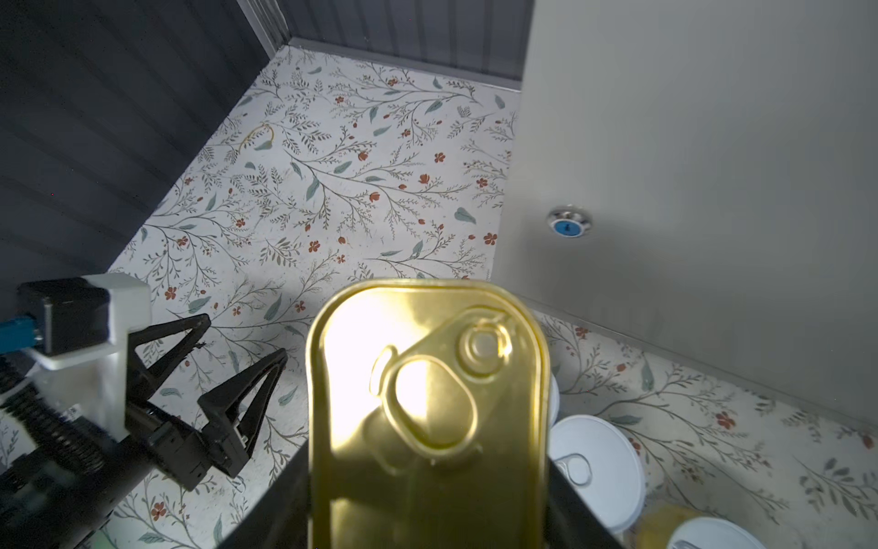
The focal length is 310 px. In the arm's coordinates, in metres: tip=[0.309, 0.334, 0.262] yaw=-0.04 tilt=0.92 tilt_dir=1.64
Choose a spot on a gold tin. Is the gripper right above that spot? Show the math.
Gold tin: pixel (428, 355)
Going straight down, the gripper lands at: (419, 443)
Gap right in the image ≈ 0.007 m
Gap up in the image ≈ 0.017 m
Image right, in the arm's axes = (cos(yaw), sin(yaw)) = (cos(-0.04), sin(-0.04)) = (0.999, -0.040)
Image up, in the arm's axes = (-sin(yaw), cos(yaw)) = (0.040, 0.999)
Move = gap right * image right + gap up * image up = 0.007 * (0.999, -0.040) + 0.017 * (0.040, 0.999) = (0.008, 0.017) m
Target = tip + move = (0.309, 0.334) + (0.008, 0.017) = (0.317, 0.351) m
Distance to move = sqrt(0.008^2 + 0.017^2) = 0.019 m
Lined up (within 0.02 m)? 0.019 < 0.02, so yes
